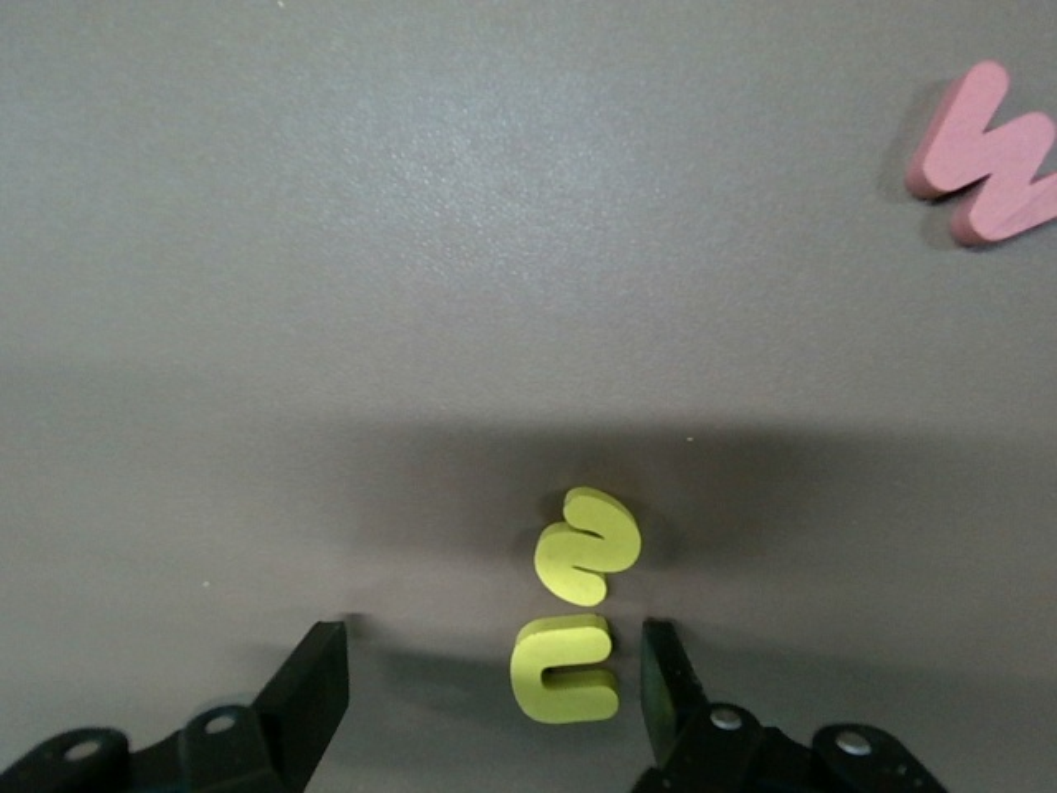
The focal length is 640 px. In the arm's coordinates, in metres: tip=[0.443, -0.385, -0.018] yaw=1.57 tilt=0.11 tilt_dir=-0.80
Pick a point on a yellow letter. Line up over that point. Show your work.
Yellow letter: at (597, 541)
Spot straight below the gripper: (493, 645)
Error right in the picture ≈ 0.026 m
Error up in the picture ≈ 0.034 m
Picture right, in the arm's axes = (cos(yaw), sin(yaw)) = (cos(1.57), sin(1.57)) = (0.001, 1.000)
Picture up, in the arm's axes = (-sin(yaw), cos(yaw)) = (-1.000, 0.001)
Move = error right · picture right + error up · picture up = 0.026 · (0.001, 1.000) + 0.034 · (-1.000, 0.001) = (-0.034, 0.026) m
New position = tip + move = (0.443, -0.385) + (-0.034, 0.026) = (0.409, -0.359) m
Distance to move = √((-0.034)² + 0.026²) = 0.043 m
Lined up already (within 0.02 m)? 0.043 ≥ 0.02, so no
